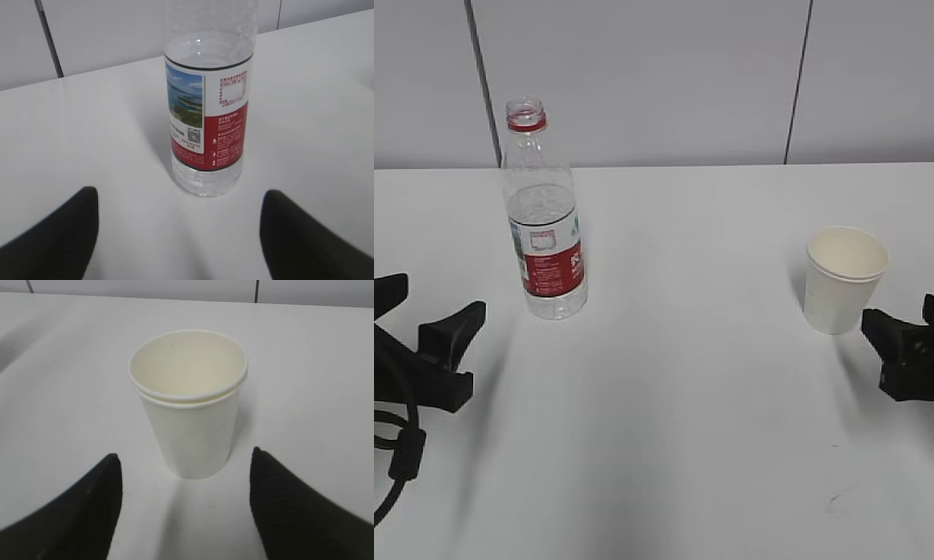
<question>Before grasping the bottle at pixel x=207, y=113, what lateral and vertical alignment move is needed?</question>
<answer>1.8 cm right / 0.5 cm up.</answer>
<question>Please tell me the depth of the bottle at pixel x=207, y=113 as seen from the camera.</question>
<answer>20.2 cm.</answer>
